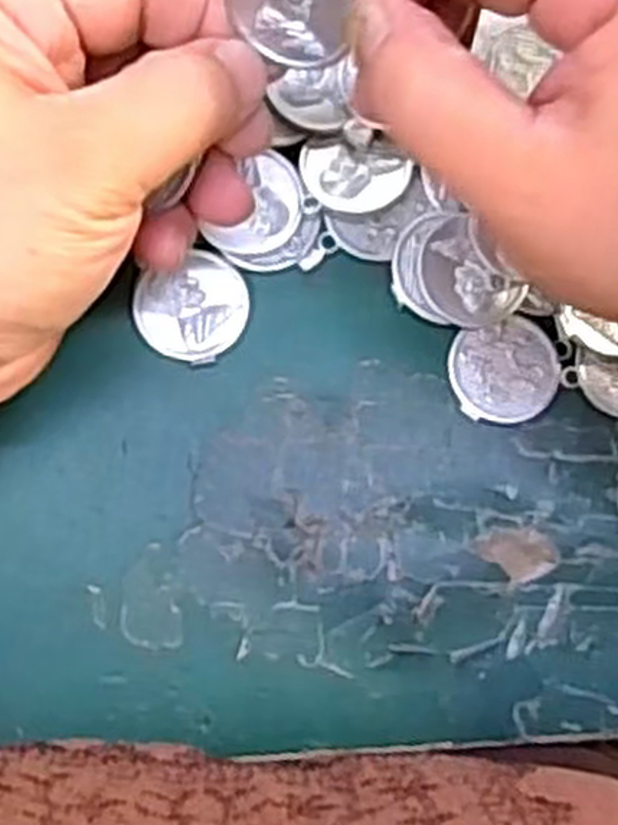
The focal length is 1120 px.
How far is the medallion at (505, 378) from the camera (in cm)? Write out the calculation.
Endpoints: (447, 371), (562, 371)
Actual size ≈ 3.0 cm
Apparent size = 562 − 447 = 115 px
Distance from the camera = focal length × actual size / apparent size = 1120 × 3.0 / 115 = 29.2 cm
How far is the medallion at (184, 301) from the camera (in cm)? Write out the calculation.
Endpoints: (131, 308), (250, 308)
Actual size ≈ 3.1 cm
Apparent size = 250 − 131 = 119 px
Distance from the camera = focal length × actual size / apparent size = 1120 × 3.1 / 119 = 29.2 cm
